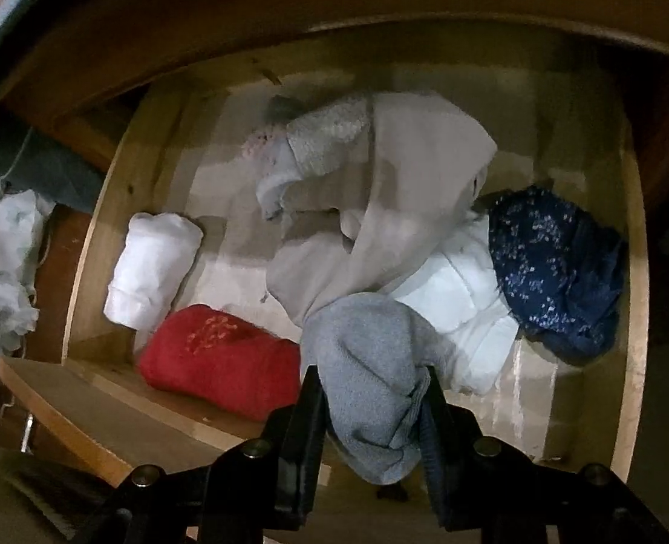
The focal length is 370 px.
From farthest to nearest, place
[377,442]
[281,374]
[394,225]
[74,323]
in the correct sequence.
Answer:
[74,323], [281,374], [394,225], [377,442]

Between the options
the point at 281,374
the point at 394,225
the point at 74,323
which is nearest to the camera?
the point at 394,225

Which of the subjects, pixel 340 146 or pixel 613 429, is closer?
pixel 613 429

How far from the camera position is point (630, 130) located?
0.451 ft

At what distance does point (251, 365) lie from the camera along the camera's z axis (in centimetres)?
19.5

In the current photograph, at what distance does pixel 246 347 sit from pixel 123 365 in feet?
0.511

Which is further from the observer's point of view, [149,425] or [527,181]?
[527,181]

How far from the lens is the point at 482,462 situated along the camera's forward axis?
0.233ft

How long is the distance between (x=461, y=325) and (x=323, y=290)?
7.2 centimetres

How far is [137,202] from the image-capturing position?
294mm

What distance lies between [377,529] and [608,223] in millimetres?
185

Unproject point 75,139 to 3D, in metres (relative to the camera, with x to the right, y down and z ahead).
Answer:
(-0.221, -0.111, 0.241)

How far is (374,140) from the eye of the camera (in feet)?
0.524

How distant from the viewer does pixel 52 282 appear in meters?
0.840

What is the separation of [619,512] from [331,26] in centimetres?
17.3

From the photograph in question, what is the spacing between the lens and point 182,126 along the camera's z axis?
1.071 feet

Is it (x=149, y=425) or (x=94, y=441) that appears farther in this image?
(x=149, y=425)

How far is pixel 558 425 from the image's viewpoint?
171 mm

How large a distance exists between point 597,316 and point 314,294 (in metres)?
0.139

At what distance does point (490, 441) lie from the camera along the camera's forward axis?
77mm

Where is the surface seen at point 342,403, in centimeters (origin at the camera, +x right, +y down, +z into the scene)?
(0.2, 3.9, 10.6)

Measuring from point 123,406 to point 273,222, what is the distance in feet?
0.548

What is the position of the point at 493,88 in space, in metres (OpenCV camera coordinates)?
(0.117, -0.142, 0.238)
